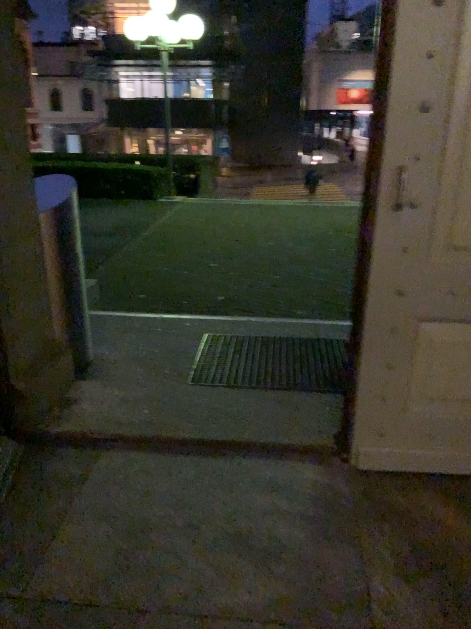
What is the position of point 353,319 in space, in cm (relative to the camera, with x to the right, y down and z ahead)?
(46, 5, 205)

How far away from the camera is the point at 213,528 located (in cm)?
182

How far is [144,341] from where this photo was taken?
334cm

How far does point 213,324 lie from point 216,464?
5.34 ft

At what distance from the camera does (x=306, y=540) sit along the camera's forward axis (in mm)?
1777

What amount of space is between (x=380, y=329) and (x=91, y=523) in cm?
125

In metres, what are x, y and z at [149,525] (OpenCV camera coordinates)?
(-0.30, 0.76, 1.83)

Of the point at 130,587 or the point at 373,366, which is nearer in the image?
the point at 130,587

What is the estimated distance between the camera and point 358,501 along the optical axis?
196 cm

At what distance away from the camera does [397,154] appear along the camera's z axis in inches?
67.7

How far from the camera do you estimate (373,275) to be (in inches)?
74.1

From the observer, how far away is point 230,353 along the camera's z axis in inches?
124

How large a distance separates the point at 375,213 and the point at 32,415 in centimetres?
170

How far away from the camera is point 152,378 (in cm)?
285

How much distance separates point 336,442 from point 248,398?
0.56m

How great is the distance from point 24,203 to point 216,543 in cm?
156

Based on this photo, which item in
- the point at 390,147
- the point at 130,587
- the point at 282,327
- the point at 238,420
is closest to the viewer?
the point at 130,587

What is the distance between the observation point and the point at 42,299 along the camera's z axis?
2.35 m

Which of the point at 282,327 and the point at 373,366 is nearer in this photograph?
the point at 373,366

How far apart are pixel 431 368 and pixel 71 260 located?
1.79 m

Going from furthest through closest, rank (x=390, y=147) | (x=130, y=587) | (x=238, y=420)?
(x=238, y=420), (x=390, y=147), (x=130, y=587)

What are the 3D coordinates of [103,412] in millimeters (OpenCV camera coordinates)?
(-624, 498, 2484)

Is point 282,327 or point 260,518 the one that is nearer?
point 260,518
